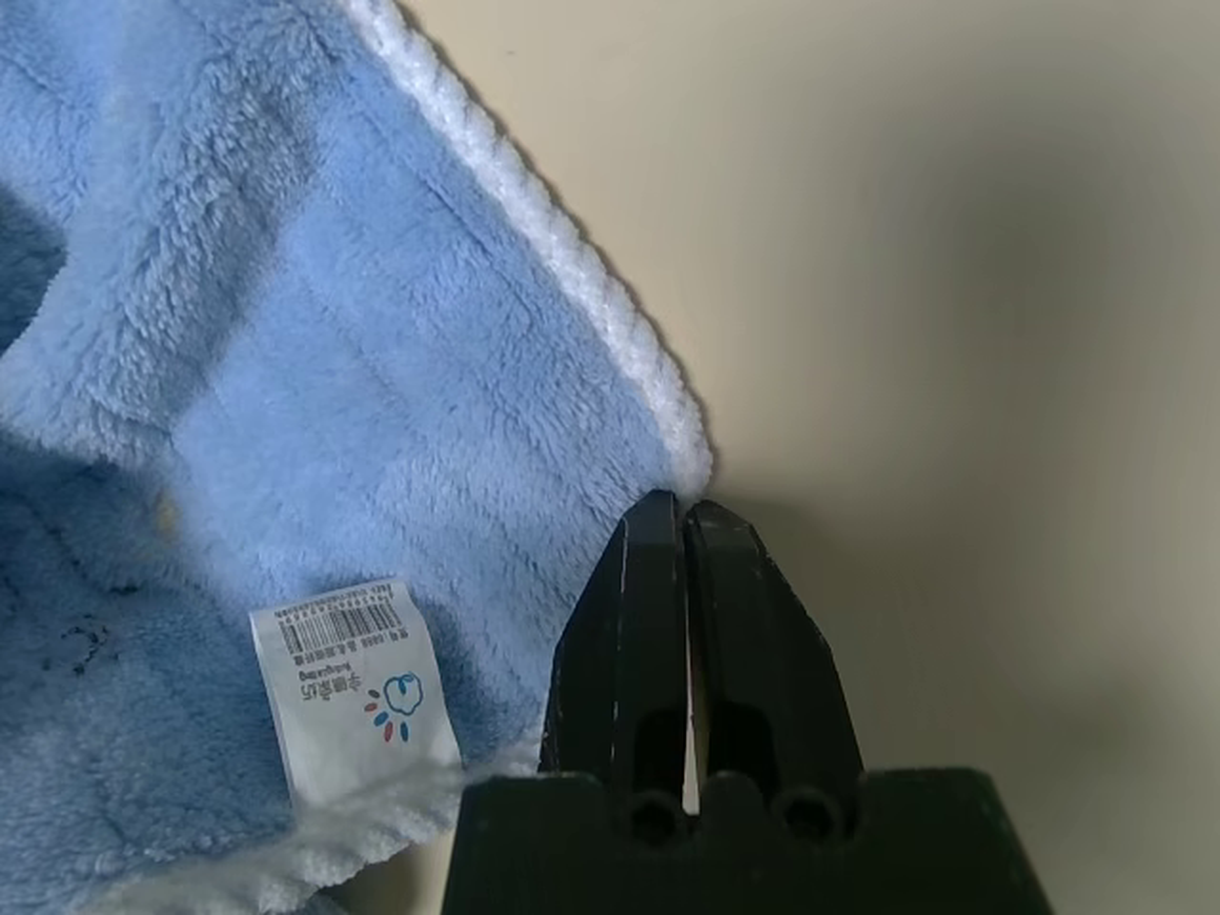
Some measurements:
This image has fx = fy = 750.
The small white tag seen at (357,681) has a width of 2.5 centimetres.
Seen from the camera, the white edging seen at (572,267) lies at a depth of 11.4 centimetres.
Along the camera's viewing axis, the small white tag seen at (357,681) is 11.5 centimetres out.
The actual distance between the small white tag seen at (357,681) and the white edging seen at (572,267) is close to 7.1 centimetres.
